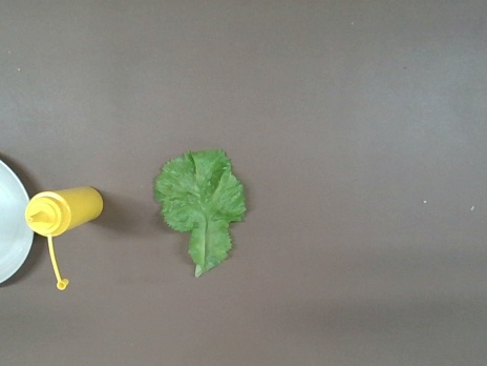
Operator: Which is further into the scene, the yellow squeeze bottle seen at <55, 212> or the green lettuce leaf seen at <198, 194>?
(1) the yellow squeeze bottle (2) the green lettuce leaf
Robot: (2) the green lettuce leaf
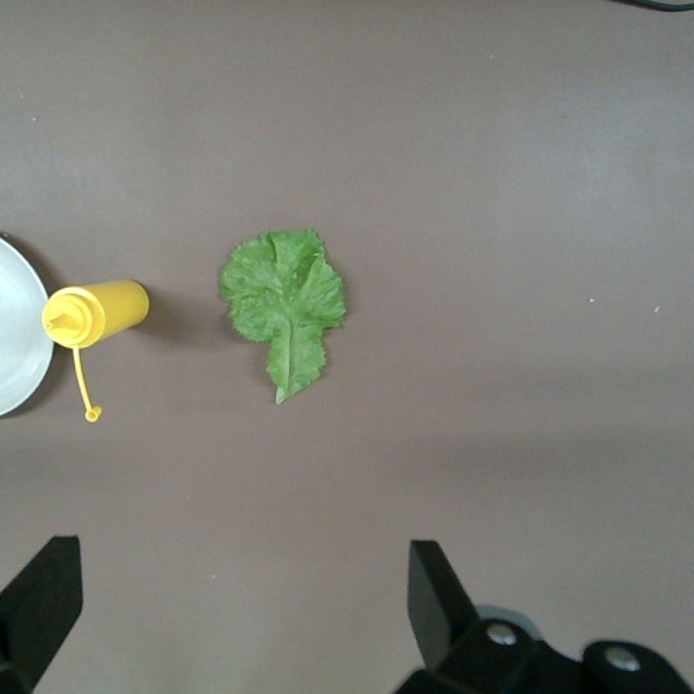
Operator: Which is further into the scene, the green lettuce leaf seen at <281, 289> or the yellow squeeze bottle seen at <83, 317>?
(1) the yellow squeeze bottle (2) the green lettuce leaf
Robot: (2) the green lettuce leaf
